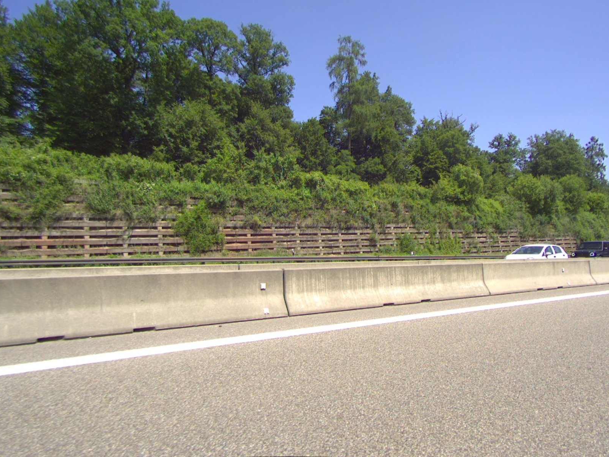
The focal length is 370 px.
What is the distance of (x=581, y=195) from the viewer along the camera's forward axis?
62525 mm

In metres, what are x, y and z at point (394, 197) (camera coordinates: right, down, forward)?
(9.79, -3.21, 41.43)

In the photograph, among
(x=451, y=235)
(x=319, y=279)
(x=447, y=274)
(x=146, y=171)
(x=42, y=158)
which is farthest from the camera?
(x=451, y=235)

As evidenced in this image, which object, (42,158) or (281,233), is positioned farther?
(281,233)

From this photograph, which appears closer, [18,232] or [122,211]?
[18,232]

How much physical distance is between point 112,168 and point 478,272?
86.3ft

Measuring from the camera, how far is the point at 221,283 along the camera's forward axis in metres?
6.24

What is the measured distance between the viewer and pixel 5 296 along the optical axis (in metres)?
4.67

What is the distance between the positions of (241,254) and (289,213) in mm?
8675

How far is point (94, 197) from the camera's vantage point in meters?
25.3

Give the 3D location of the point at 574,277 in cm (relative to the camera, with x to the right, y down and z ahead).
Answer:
(884, 154, 1259)

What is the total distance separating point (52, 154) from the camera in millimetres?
25572

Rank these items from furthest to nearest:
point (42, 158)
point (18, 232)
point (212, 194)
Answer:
1. point (212, 194)
2. point (42, 158)
3. point (18, 232)

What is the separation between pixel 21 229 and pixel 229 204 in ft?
47.5

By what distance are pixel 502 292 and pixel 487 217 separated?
4405cm

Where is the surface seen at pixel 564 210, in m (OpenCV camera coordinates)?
(42.55, -2.84, 62.94)

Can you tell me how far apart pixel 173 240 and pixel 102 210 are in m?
5.30

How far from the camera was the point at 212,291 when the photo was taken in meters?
6.14

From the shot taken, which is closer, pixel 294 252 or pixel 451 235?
pixel 294 252

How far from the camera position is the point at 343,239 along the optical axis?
3655 centimetres

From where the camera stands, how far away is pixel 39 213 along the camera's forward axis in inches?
928

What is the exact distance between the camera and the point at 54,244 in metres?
23.7

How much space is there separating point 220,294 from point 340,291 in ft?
8.20
